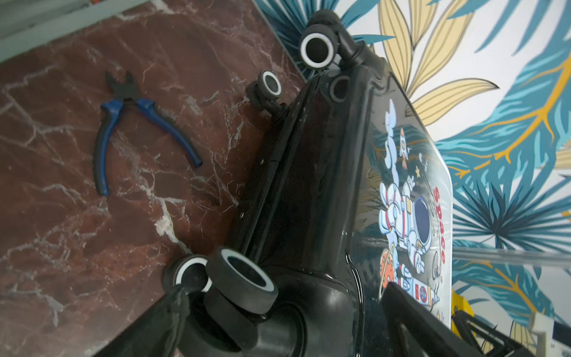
the black caster wheel at (185, 272) offset left or right of the fingertips (inches; count left as positive) = +4.8
remaining stroke from the fingertips to the black caster wheel at (185, 272) (inches) = 4.3
